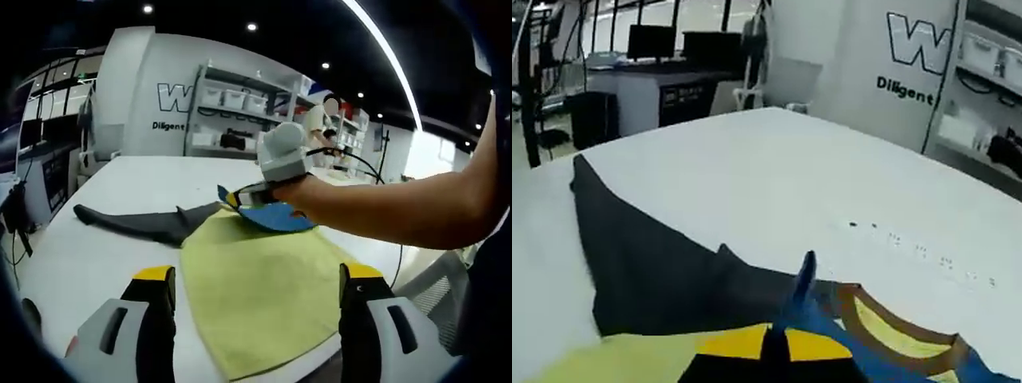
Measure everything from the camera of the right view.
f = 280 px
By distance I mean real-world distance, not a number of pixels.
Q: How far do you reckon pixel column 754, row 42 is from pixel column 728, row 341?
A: 2.487 meters
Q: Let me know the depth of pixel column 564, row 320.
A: 0.161 meters
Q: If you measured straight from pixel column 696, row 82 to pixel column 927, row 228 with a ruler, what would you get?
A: 2.075 meters
